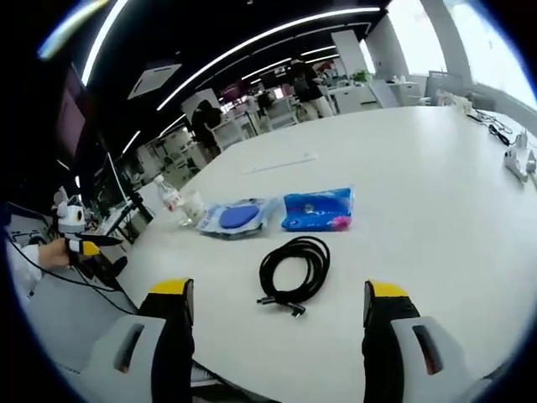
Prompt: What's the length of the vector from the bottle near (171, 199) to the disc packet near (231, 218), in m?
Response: 0.215 m

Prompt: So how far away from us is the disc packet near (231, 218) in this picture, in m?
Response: 0.415 m

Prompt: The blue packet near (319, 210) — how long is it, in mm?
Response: 126 mm

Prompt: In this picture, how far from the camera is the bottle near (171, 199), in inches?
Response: 18.2 in

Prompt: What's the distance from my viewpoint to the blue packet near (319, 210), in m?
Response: 0.326 m

